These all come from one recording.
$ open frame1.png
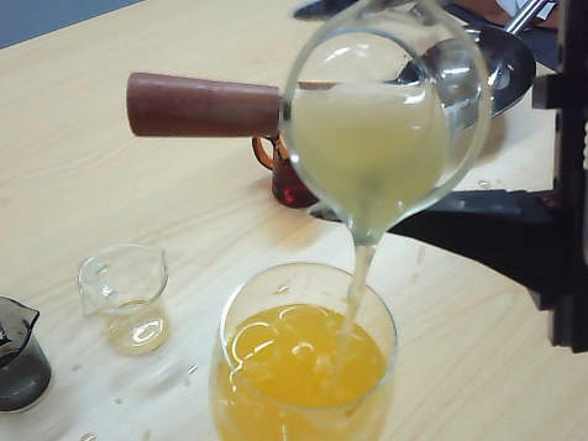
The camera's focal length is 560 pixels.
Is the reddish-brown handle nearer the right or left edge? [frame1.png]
left

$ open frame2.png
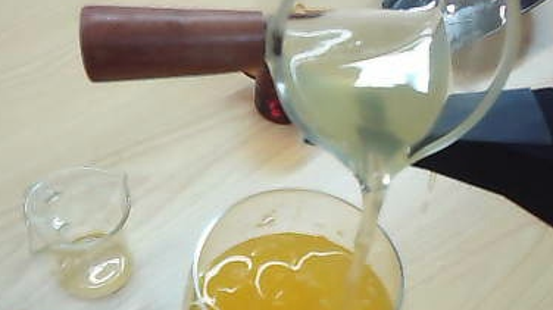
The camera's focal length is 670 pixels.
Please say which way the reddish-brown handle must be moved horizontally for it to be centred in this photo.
right

